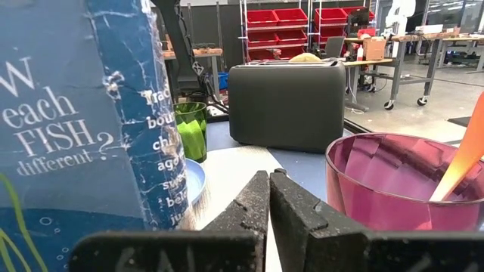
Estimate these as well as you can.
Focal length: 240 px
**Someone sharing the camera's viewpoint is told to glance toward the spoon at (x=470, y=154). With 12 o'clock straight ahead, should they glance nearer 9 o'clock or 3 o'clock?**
3 o'clock

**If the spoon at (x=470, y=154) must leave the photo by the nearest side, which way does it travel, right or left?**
Right

